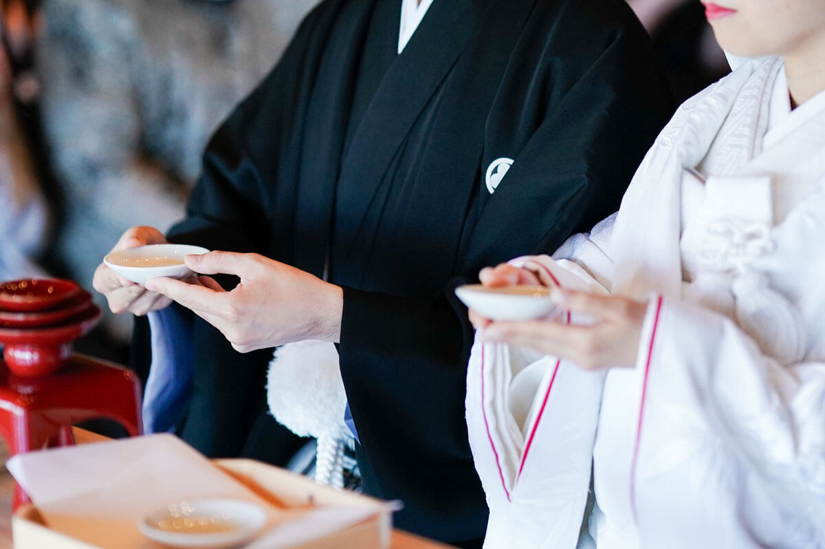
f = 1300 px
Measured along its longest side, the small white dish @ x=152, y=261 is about nine centimetres.
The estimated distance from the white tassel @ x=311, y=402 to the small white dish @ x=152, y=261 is twenty-five centimetres.
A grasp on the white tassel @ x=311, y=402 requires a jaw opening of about eight centimetres.
